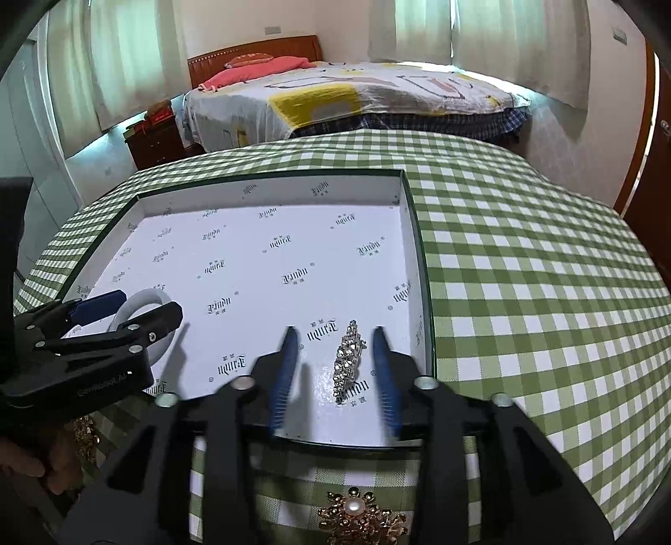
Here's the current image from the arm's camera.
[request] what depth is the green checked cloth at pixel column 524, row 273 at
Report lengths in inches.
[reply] 6.7in
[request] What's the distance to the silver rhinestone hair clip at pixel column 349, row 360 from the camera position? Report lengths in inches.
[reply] 5.3in
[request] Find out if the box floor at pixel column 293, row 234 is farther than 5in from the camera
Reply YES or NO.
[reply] YES
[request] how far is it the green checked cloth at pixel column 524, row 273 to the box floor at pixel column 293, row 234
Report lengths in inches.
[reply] 7.8in
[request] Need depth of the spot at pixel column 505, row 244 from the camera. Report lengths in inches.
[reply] 7.6in
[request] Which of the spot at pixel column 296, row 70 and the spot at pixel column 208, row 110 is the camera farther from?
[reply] the spot at pixel column 296, row 70
